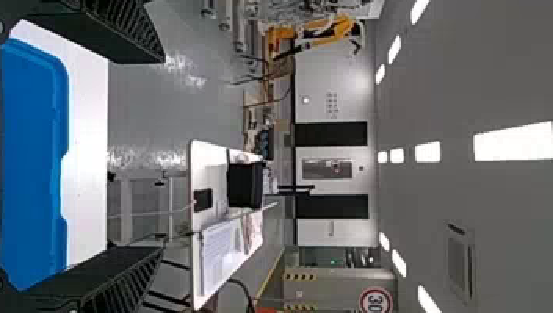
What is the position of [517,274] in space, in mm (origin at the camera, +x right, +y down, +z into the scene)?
(1999, 983, 2725)

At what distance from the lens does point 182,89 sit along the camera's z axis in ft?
9.262

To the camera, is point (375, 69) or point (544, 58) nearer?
point (544, 58)

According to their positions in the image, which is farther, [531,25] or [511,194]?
[511,194]

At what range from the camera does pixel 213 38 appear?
11.782 feet

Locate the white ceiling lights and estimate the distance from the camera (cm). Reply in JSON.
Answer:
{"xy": [513, 140], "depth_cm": 273.5}

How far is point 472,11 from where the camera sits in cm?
343.4

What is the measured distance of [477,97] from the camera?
3398 millimetres

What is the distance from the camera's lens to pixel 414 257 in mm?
5782

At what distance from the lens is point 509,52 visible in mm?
2789

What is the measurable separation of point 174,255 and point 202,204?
1.467 meters

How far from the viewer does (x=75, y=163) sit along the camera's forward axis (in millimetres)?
561

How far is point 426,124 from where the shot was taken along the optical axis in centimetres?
501.0

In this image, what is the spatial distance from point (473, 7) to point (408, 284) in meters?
4.838

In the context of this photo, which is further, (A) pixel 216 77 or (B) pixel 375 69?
(B) pixel 375 69

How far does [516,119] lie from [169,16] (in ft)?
9.583

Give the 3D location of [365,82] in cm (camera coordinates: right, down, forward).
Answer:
(218.4, -181.9, 819.9)

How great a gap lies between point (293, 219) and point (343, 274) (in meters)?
1.792
